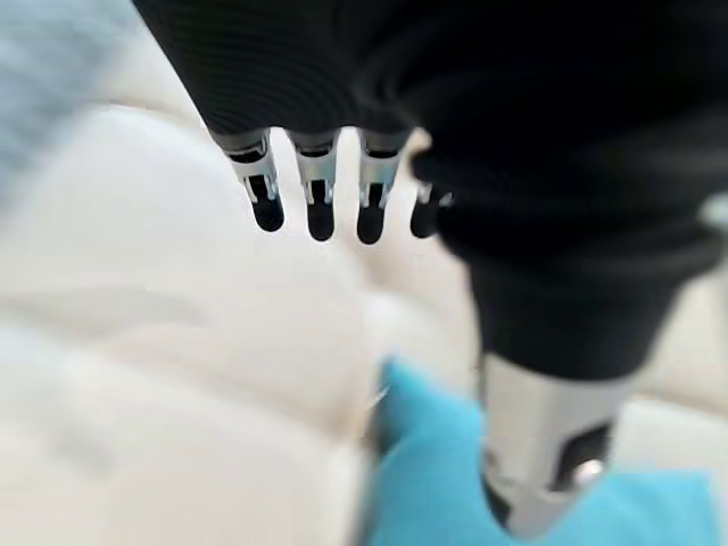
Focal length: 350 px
From the camera's point of view, is the spot at (298, 486) more than 9 inches away?
=> Yes
Compared with the spot at (437, 124), is the spot at (498, 497) closer to the camera?
=> No
Distance of the spot at (118, 512) from the lens?
=> 7.9 inches
